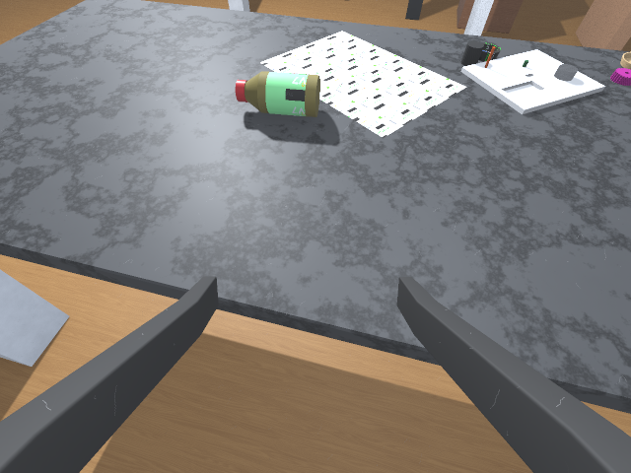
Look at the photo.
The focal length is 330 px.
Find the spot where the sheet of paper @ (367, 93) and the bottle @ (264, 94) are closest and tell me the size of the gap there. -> approximately 17 mm
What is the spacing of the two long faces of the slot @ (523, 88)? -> approximately 28 mm
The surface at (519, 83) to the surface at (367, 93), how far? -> approximately 251 mm
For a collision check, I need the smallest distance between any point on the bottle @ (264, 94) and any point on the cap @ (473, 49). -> approximately 290 mm
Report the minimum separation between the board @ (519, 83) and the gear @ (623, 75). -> approximately 43 mm
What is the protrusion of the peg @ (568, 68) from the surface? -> approximately 14 mm
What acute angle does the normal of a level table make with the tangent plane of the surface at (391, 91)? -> approximately 90 deg
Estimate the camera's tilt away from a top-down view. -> approximately 37 deg
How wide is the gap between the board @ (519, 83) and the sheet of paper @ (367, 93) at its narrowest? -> approximately 25 mm
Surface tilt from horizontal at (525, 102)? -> approximately 1 deg
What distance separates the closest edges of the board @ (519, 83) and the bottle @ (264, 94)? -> approximately 272 mm
